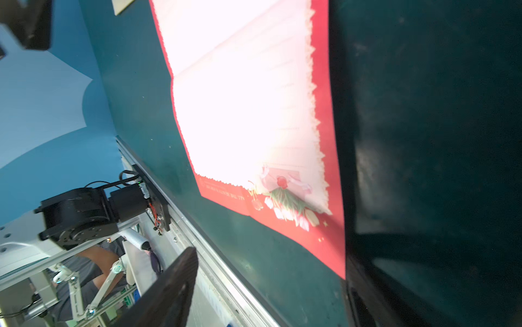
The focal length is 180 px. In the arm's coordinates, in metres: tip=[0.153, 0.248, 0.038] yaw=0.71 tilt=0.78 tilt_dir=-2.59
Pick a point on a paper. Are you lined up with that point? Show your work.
Paper: pixel (249, 109)
Going straight down, the gripper lands at: (294, 229)
Offset right in the image ≈ -0.036 m
Offset up in the image ≈ 0.065 m
Image right, in the arm's axes = (cos(yaw), sin(yaw)) = (cos(0.71), sin(0.71)) = (0.758, 0.652)
Image up, in the arm's axes = (-sin(yaw), cos(yaw)) = (-0.652, 0.758)
Move = offset right * image right + offset up * image up = -0.036 * (0.758, 0.652) + 0.065 * (-0.652, 0.758) = (-0.070, 0.026) m
Target = tip + move = (0.153, 0.248) + (-0.070, 0.026) = (0.083, 0.274) m
Distance to move = sqrt((-0.070)^2 + 0.026^2) = 0.075 m
Lined up (within 0.02 m)? 0.075 >= 0.02, so no
